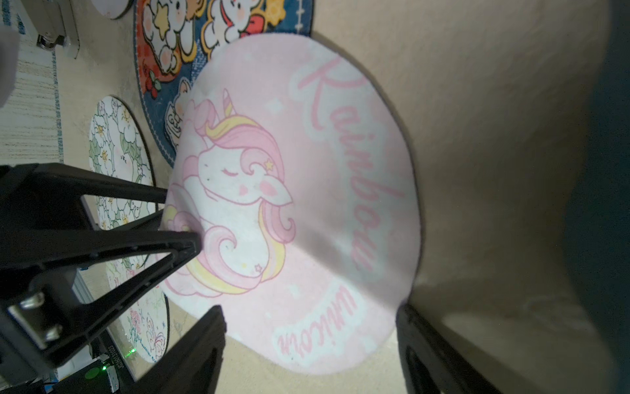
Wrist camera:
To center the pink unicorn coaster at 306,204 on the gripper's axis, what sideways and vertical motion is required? Go 0.3 centimetres to the left and 3.4 centimetres up.
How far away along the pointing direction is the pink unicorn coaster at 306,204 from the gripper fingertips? Estimated 3.7 centimetres.
